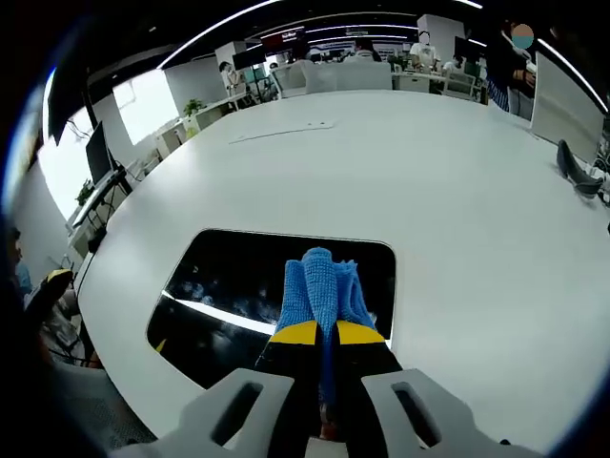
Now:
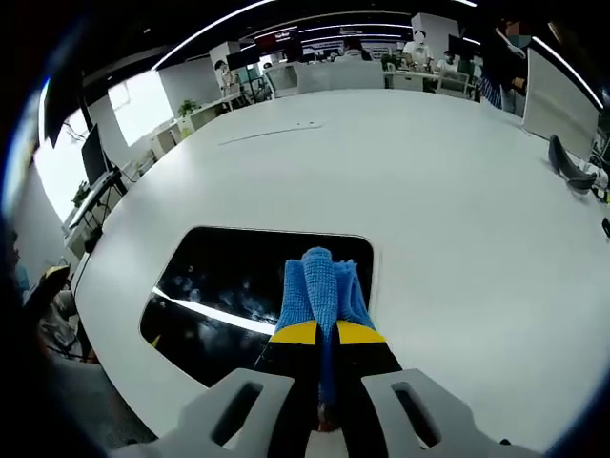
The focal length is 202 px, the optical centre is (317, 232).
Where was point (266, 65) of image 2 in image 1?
[272, 65]
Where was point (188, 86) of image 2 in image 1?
[194, 85]
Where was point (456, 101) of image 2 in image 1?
[463, 103]
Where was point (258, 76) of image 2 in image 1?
[264, 76]
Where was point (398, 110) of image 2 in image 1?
[407, 112]
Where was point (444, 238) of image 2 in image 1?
[459, 243]
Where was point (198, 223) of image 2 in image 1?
[208, 226]
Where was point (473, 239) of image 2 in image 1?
[486, 245]
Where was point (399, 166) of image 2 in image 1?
[413, 170]
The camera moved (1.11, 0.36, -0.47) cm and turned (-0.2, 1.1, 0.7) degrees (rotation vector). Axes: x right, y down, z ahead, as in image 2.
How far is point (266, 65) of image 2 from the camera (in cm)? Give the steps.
Match in image 1: (272, 65)
Lens distortion: too large to triangulate
Estimated depth ≈ 316.3 cm
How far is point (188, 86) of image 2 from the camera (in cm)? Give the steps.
Match in image 1: (194, 85)
Lens distortion: too large to triangulate
Estimated depth ≈ 346.7 cm
